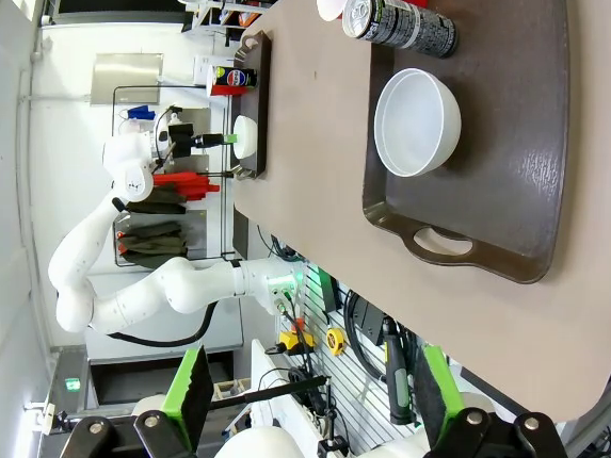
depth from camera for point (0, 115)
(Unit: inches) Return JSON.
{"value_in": 103.5}
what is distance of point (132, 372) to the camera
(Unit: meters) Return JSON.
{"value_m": 4.715}
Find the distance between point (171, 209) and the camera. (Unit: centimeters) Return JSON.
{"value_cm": 404.1}
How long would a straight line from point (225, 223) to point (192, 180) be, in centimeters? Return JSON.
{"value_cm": 71.9}
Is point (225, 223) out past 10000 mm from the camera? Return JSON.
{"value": false}
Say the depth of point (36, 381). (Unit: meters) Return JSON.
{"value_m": 3.386}
